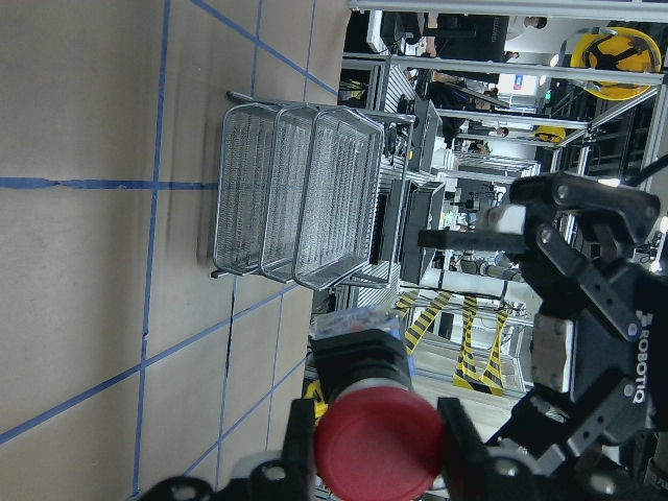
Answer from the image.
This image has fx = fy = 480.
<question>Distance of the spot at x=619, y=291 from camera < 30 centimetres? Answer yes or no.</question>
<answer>Yes</answer>
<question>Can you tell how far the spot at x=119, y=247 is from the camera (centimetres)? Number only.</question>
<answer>56.5</answer>
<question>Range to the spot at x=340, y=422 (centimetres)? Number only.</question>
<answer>13.2</answer>
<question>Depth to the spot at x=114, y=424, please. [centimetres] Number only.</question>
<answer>61.1</answer>
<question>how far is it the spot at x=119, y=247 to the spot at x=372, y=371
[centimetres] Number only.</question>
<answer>48.8</answer>
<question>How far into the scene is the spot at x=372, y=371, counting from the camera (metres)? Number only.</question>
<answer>0.159</answer>
